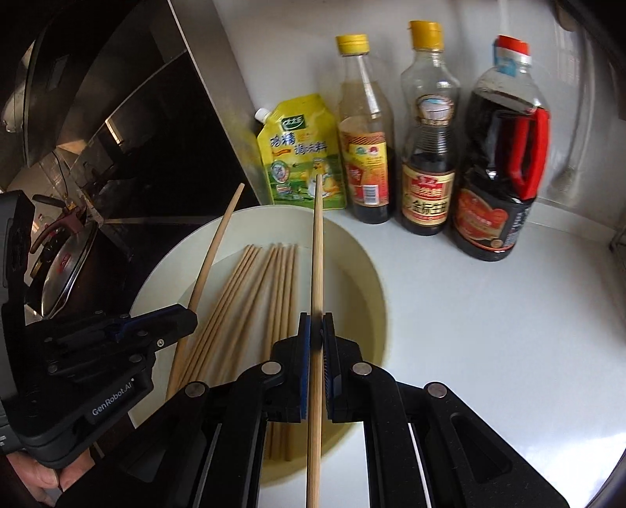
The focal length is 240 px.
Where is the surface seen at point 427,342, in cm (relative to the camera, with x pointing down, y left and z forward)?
(7.7, -11.4, 21.5)

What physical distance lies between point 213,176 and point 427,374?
384 millimetres

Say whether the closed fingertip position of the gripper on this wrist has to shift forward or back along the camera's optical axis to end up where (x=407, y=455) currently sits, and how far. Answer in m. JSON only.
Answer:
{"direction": "back", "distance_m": 0.087}

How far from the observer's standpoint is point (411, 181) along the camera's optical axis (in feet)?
0.792

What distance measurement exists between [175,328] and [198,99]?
272mm

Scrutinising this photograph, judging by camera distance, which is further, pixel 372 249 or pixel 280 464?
pixel 372 249

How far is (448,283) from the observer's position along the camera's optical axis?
247 mm

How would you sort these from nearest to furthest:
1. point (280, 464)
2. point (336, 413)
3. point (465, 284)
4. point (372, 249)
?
point (336, 413) < point (280, 464) < point (465, 284) < point (372, 249)

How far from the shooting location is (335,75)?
0.231 m

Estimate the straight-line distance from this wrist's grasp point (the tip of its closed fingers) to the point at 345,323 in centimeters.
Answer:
10.2

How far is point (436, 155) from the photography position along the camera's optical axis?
0.207m

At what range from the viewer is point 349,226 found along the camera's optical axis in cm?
33.6

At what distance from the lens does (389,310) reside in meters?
0.162

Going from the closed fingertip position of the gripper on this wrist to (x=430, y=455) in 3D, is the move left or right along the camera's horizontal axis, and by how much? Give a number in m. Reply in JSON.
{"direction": "right", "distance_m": 0.033}

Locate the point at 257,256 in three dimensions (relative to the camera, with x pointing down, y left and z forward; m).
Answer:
(-0.012, 0.072, 0.299)

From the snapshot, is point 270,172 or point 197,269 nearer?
point 197,269

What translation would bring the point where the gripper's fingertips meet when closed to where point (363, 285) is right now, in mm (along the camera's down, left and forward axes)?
(-18, -46, 101)

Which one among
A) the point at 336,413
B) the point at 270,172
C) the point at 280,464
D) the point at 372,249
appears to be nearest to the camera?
the point at 336,413

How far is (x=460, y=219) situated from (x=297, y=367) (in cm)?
26.0

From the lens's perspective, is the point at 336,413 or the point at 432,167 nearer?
the point at 336,413

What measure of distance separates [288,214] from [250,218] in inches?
2.03

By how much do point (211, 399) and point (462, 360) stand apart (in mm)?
227

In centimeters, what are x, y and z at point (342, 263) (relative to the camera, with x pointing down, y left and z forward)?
(-0.2, -2.9, 25.6)

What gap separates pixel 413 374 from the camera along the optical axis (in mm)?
201

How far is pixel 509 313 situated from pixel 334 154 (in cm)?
30.3

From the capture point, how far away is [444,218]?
27.0 cm

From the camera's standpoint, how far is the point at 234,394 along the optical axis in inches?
2.55
